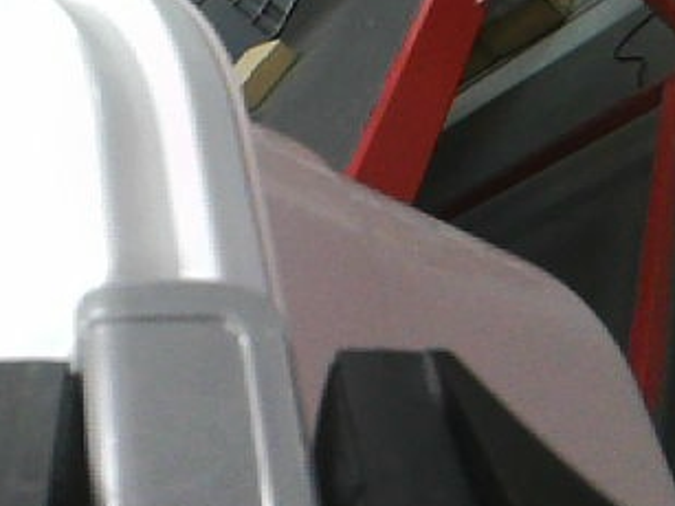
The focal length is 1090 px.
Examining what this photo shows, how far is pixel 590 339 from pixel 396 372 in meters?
0.250

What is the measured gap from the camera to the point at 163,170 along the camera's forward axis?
12.8cm

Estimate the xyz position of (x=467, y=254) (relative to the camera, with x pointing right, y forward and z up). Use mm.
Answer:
(32, 278, 0)

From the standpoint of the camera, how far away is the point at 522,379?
272mm

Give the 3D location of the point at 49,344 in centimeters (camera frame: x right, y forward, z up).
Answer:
(-3.5, 13.1, -1.1)

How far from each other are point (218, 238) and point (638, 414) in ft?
0.879

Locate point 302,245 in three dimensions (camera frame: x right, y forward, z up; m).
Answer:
(-0.006, 0.195, 0.001)

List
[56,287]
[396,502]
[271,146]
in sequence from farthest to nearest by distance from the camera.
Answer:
[271,146], [56,287], [396,502]

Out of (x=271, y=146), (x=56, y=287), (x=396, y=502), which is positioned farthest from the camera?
(x=271, y=146)

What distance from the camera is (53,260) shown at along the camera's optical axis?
0.442 feet

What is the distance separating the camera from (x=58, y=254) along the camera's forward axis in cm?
13.5

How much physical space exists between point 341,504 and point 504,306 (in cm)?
18.9

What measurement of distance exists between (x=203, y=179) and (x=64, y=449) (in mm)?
44

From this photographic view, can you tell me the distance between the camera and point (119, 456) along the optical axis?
0.093 m

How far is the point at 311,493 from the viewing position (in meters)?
0.097

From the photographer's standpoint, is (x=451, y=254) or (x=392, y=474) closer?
(x=392, y=474)

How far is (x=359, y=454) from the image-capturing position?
0.093 meters

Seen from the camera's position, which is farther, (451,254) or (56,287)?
(451,254)

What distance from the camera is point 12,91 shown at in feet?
0.527

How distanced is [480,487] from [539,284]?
24.4 centimetres

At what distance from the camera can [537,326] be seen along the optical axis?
0.298 m

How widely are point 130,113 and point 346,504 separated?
0.207 feet
